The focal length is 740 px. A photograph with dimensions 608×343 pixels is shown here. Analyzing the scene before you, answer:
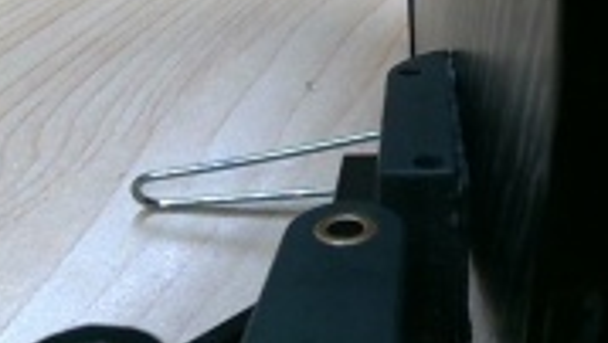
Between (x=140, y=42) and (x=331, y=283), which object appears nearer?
(x=331, y=283)

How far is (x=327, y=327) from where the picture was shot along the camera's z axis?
65 mm

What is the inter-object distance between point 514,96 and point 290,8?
0.194 m

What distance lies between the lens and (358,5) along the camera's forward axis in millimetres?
259

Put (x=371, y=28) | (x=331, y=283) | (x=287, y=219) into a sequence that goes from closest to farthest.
(x=331, y=283)
(x=287, y=219)
(x=371, y=28)

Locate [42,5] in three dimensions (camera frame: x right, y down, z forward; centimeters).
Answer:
(-7.9, -5.2, 24.7)

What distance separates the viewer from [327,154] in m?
0.217

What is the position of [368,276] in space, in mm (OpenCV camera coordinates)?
(6, 10, 71)

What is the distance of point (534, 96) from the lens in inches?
2.40

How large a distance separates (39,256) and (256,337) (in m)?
0.138

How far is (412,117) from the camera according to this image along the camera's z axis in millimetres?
97

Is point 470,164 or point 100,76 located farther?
point 100,76

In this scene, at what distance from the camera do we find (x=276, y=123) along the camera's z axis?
0.222 m

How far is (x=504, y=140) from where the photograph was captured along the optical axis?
74 millimetres

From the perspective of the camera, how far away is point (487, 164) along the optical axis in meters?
0.082

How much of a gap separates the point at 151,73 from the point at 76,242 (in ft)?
0.198
